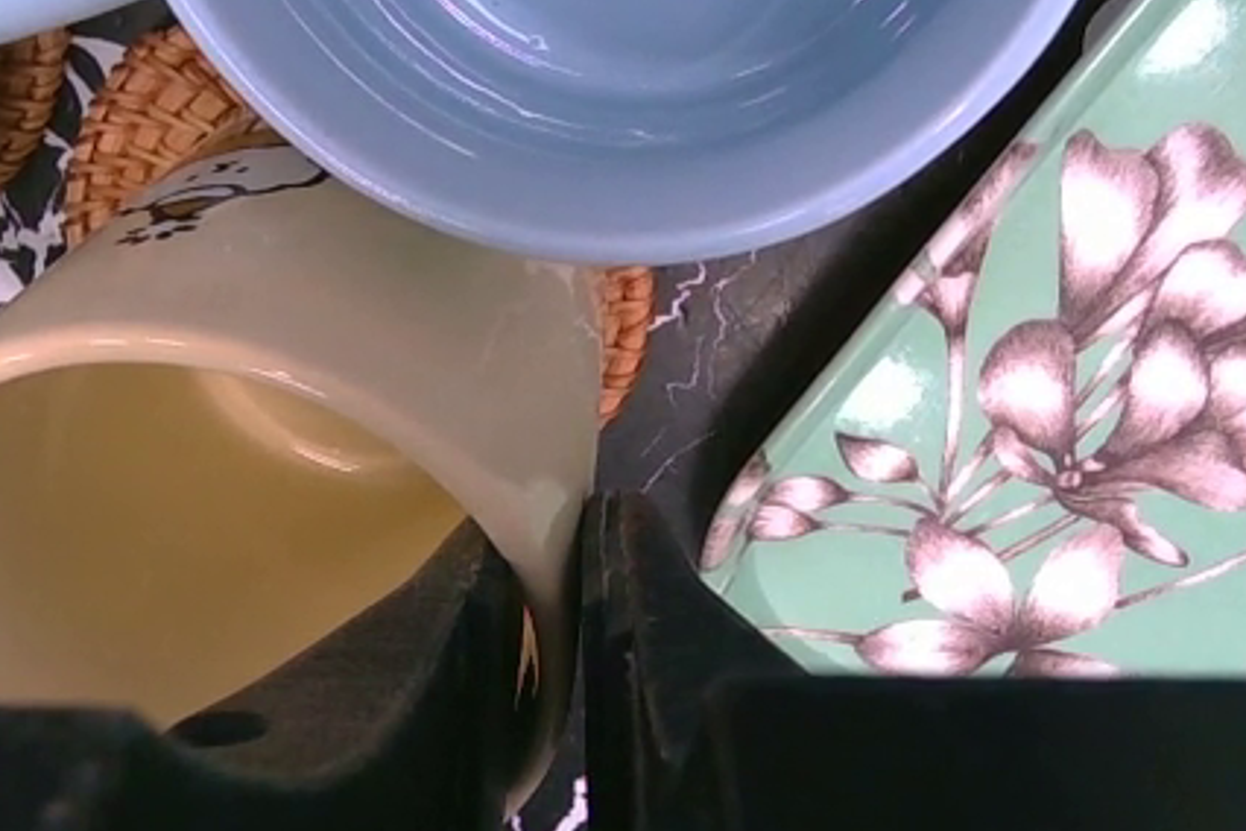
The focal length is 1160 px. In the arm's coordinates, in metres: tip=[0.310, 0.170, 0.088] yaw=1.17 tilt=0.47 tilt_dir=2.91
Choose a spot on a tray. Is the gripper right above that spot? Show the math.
Tray: at (1197, 402)
Going straight down, the gripper lands at: (557, 512)
Error right in the picture ≈ 0.113 m
Error up in the picture ≈ -0.013 m (as if seen from straight overhead; perspective puts the point's pixel above the landing spot)
Picture right, in the arm's axes = (cos(yaw), sin(yaw)) = (cos(1.17), sin(1.17)) = (0.390, 0.921)
Picture up, in the arm's axes = (-sin(yaw), cos(yaw)) = (-0.921, 0.390)
Move = error right * picture right + error up * picture up = 0.113 * (0.390, 0.921) + (-0.013) * (-0.921, 0.390) = (0.056, 0.099) m
Target = tip + move = (0.310, 0.170) + (0.056, 0.099) = (0.366, 0.269) m
Length of the move = sqrt(0.056^2 + 0.099^2) = 0.114 m
Lined up (within 0.02 m)? 0.114 >= 0.02, so no
